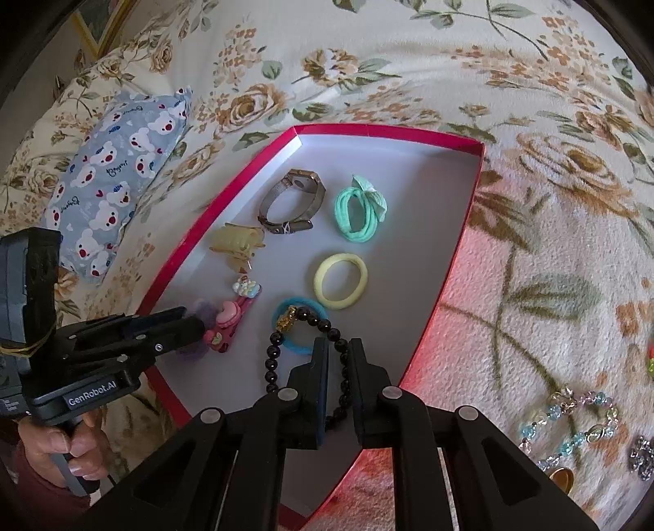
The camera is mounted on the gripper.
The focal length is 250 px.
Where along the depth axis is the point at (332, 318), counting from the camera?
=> Around 0.152 meters.
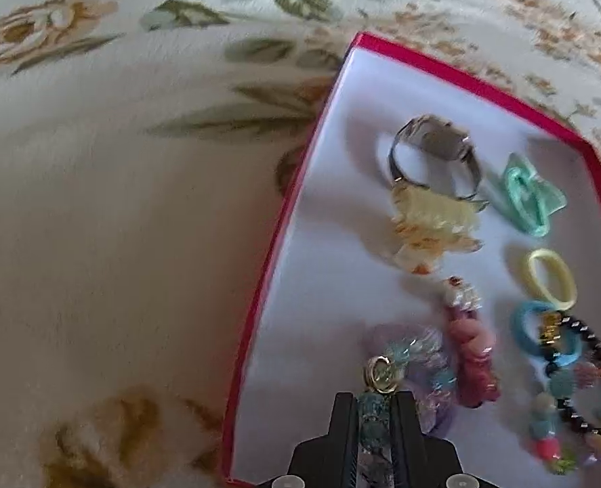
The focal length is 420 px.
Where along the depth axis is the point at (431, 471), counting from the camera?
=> Around 0.076 meters.
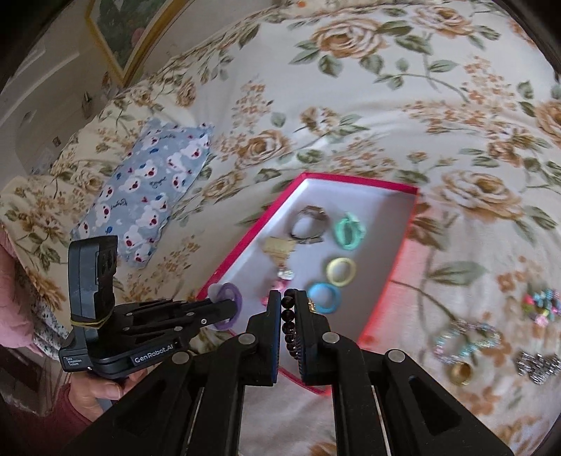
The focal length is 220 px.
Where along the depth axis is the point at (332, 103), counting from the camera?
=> Around 0.438 meters.
